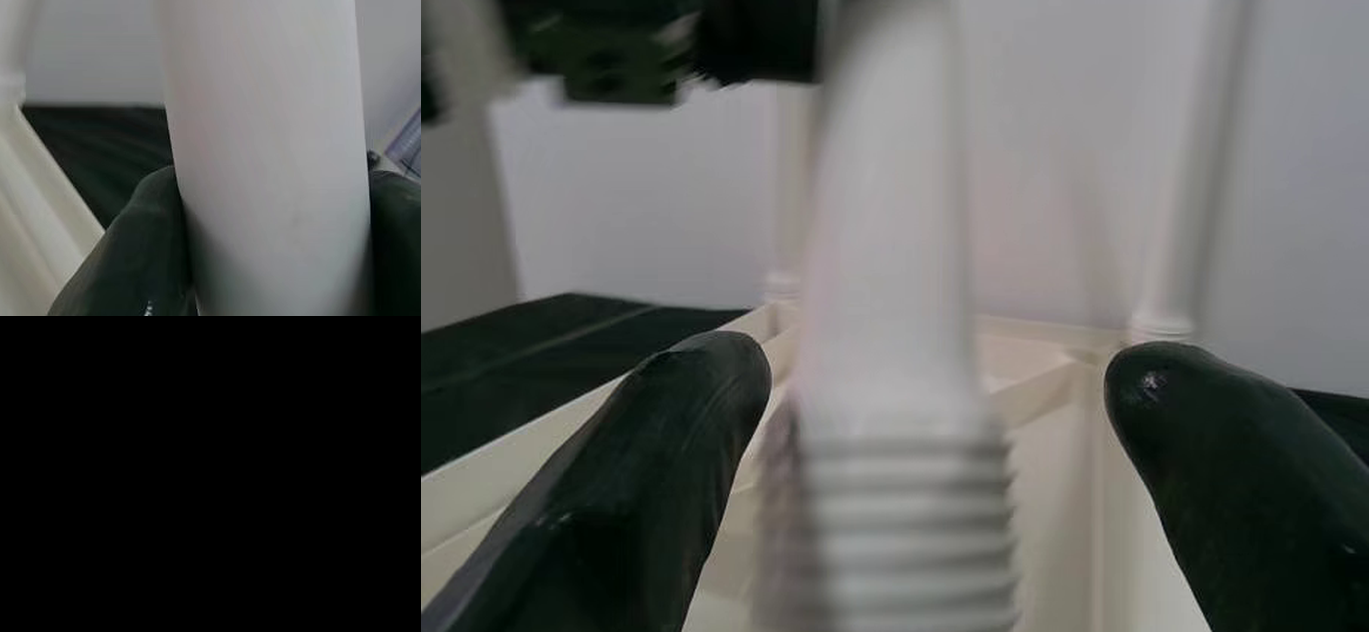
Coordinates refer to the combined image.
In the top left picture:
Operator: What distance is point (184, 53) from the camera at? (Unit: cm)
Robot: about 7.3 cm
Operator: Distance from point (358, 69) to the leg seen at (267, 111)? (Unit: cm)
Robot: about 1.8 cm
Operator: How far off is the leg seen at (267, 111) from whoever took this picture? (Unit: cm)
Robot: about 7.0 cm
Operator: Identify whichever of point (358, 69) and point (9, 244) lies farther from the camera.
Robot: point (9, 244)
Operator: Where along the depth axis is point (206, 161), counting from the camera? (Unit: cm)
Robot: about 7.4 cm
